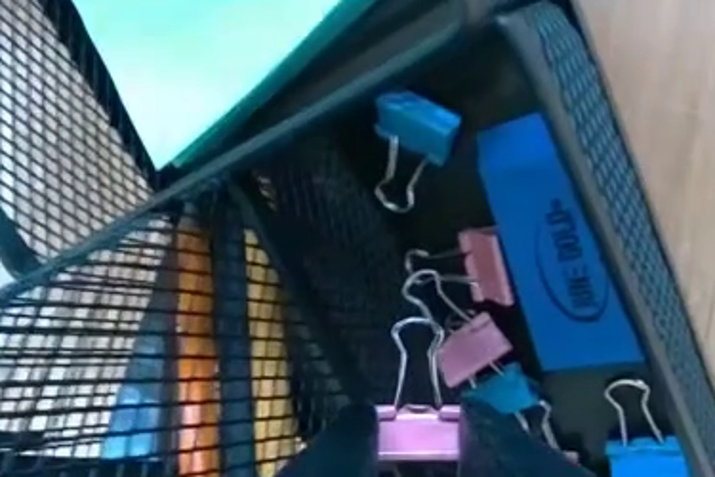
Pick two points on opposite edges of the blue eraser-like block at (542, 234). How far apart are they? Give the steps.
Actual span: about 5.2 cm
Edge pixels: (498, 124), (595, 367)
Span in the image = sqrt((595 - 498)^2 + (367 - 124)^2) = 262 px
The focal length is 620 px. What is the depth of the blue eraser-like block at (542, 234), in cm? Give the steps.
Distance from the camera = focal length * actual span / span in the image = 620 * 5.2 / 262 = 12.3 cm
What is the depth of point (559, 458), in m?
0.080
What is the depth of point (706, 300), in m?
0.119
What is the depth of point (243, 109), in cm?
12.2
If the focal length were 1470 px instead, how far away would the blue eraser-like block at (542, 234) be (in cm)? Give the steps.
Distance from the camera = focal length * actual span / span in the image = 1470 * 5.2 / 262 = 29.2 cm
